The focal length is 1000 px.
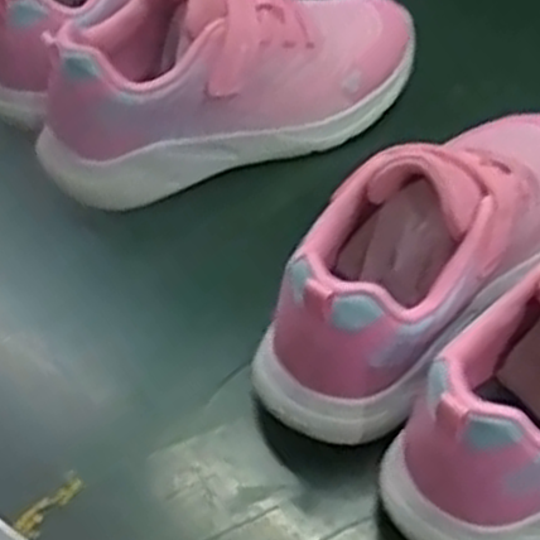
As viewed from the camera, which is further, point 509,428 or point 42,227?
point 42,227

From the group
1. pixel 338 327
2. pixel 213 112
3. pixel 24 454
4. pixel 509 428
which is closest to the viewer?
pixel 509 428

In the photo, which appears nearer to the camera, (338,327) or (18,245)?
(338,327)

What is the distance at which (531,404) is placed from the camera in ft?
1.436

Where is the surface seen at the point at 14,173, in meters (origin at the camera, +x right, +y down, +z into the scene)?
(-0.147, -0.055, 0.570)

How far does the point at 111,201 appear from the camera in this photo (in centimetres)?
55.6

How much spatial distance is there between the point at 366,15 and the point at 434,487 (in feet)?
1.021

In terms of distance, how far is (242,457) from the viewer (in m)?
0.461

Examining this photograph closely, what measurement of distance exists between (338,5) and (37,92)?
184 mm

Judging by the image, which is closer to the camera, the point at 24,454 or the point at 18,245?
the point at 24,454

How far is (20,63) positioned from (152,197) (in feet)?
0.357

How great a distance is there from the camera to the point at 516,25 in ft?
2.645

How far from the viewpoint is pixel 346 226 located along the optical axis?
1.512 ft

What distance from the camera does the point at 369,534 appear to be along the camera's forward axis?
1.437ft

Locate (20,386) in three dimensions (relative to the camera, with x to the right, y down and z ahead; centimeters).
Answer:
(-12.5, 5.9, 49.5)

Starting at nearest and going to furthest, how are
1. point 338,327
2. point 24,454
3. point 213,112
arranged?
point 338,327 < point 24,454 < point 213,112

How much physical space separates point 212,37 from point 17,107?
138mm

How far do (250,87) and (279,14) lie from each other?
0.046 m

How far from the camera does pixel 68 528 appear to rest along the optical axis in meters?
0.436

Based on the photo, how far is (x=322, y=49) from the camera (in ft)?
1.866

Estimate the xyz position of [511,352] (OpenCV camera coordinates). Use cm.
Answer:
(10.6, 3.7, 44.6)

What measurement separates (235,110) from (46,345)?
0.162 metres

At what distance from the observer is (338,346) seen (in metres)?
0.423
